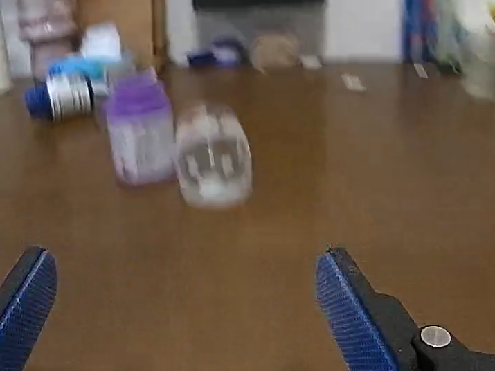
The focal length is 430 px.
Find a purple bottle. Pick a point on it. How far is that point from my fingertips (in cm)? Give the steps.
Where the fingertips would meet: at (189, 254), depth: about 12.9 cm
Purple bottle: at (140, 112), depth: about 38.2 cm
Ahead = object depth - fingertip depth = 38.2 - 12.9 = 25.3 cm
Right of the fingertips: about -4.2 cm
Down from the fingertips: about -5.9 cm
Distance = sqrt(ahead^2 + right^2 + down^2) = sqrt(25.3^2 + (-4.2)^2 + (-5.9)^2) = 26.3 cm
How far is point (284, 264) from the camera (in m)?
0.28
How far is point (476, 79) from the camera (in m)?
0.55
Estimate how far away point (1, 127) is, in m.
0.63
